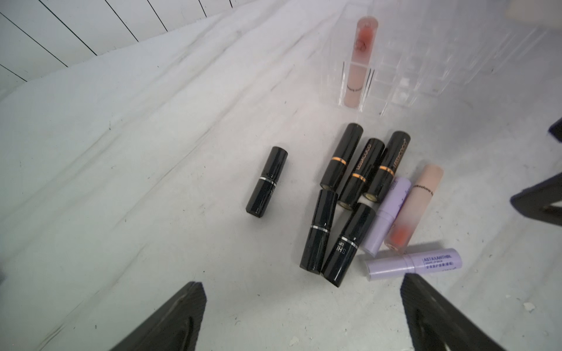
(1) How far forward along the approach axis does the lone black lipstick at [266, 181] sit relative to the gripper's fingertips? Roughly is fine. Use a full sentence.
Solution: Moving straight along its axis, the tool tip reaches the level of the lone black lipstick at [266, 181] after 12 cm.
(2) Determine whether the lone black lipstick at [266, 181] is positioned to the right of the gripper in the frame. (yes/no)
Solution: No.
